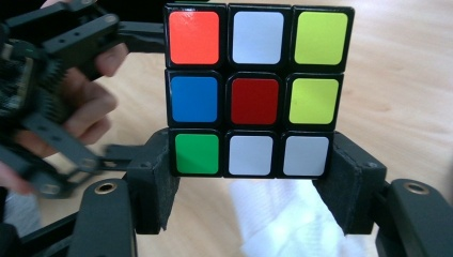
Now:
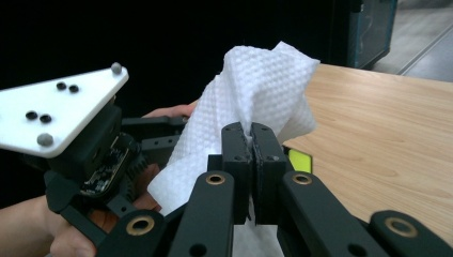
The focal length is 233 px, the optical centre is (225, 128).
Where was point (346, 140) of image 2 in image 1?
hidden
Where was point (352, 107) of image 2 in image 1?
hidden
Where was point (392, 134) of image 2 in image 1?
[389, 61]
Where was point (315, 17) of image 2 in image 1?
out of view
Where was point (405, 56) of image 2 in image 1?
out of view
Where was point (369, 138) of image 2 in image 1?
[361, 67]
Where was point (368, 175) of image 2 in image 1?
[356, 110]
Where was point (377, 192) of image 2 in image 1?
[364, 129]
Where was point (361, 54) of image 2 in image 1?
out of view
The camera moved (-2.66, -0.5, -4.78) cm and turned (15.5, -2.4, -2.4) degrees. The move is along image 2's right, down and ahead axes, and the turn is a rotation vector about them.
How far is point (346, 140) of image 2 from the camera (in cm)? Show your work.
In image 1: hidden, so can't triangulate
Depth ≈ 34.2 cm
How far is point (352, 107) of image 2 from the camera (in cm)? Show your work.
In image 1: hidden, so can't triangulate
Depth ≈ 40.1 cm
